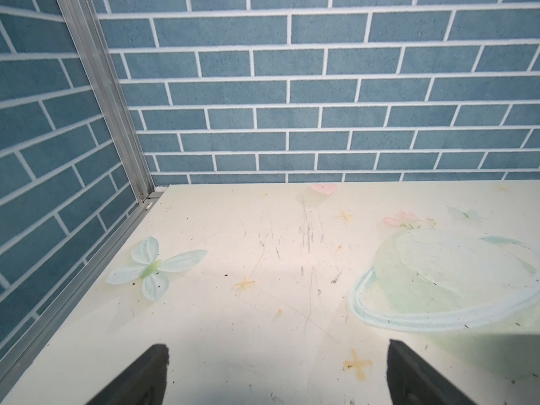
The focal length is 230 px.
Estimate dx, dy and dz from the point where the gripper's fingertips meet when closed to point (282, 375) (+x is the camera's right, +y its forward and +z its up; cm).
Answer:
(0.8, 9.3, -8.3)

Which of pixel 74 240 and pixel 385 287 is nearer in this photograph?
pixel 385 287

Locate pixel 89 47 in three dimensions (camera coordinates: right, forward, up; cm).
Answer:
(-28.0, 37.7, 22.6)

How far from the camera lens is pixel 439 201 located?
1.308 feet

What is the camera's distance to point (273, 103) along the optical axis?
0.43 metres

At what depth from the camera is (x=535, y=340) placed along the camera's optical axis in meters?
0.20

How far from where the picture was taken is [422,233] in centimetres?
32.8

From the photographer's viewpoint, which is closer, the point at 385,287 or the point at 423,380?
the point at 423,380

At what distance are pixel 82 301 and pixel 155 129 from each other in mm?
317

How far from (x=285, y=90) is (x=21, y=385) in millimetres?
469

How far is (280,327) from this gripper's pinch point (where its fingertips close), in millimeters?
143

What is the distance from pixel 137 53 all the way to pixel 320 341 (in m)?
0.49

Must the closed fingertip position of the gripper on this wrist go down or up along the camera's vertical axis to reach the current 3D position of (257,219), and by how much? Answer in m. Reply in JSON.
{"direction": "up", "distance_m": 0.027}

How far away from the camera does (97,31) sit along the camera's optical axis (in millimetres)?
383

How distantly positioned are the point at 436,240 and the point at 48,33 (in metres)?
0.60

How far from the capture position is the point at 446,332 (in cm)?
20.8

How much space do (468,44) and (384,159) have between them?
0.20 metres

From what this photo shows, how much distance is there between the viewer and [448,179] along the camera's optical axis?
1.570ft

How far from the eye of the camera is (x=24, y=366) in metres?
0.21

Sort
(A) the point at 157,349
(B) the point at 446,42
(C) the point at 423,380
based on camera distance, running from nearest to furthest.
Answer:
(C) the point at 423,380
(A) the point at 157,349
(B) the point at 446,42

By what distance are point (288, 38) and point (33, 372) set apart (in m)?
0.49

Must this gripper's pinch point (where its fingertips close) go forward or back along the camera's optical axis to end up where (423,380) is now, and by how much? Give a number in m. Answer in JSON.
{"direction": "back", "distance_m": 0.028}

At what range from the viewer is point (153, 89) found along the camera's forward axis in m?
0.43

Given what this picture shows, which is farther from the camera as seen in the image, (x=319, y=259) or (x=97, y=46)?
(x=97, y=46)

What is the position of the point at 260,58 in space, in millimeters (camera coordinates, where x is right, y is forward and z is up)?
(-15, 395, 224)

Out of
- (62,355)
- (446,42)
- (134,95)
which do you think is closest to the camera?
(62,355)

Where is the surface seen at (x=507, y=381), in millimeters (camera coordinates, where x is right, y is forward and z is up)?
(196, 173, -138)
